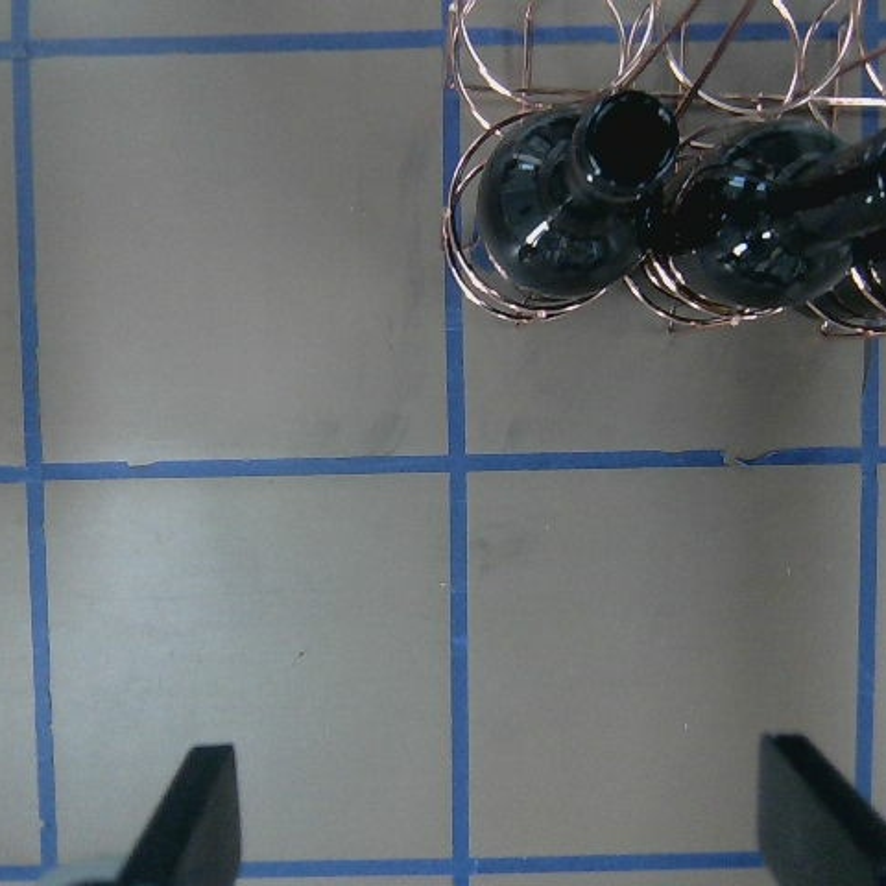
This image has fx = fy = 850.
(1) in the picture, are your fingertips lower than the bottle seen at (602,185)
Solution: yes
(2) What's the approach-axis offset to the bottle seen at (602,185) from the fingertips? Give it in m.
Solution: 0.086 meters
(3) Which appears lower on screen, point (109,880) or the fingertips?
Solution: point (109,880)
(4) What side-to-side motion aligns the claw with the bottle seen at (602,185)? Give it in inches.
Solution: right 1.4 inches
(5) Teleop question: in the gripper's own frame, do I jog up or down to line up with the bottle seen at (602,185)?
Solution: up
